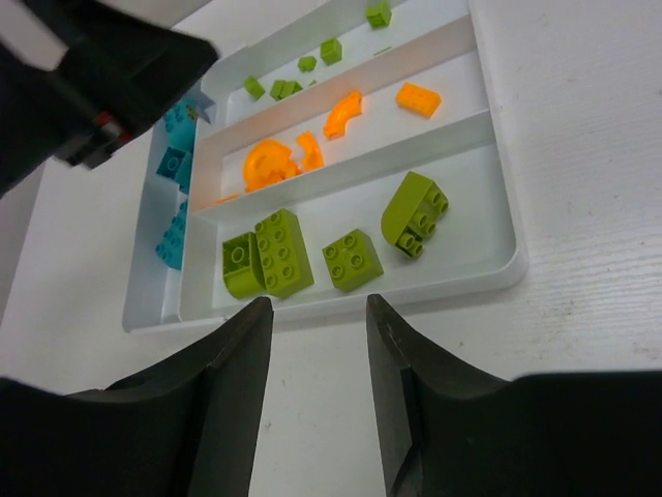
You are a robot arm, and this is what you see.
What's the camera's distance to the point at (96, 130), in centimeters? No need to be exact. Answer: 22 centimeters
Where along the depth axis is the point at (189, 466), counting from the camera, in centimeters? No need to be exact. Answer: 6 centimeters
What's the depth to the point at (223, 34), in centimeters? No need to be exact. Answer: 49 centimeters
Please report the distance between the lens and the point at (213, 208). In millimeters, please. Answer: 354 millimeters
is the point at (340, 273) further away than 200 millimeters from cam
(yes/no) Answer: yes
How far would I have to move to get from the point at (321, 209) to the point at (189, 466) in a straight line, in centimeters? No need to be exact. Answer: 27 centimeters
